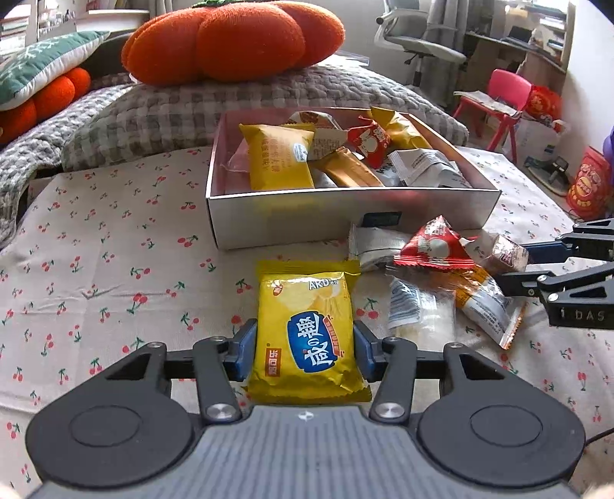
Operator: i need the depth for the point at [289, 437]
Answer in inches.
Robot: 2 inches.
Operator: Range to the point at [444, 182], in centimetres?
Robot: 22 centimetres.
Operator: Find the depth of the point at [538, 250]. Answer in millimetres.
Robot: 182 millimetres.
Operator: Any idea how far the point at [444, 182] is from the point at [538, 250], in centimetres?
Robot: 11 centimetres.
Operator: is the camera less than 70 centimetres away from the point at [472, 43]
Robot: No.
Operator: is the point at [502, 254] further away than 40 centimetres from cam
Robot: No.
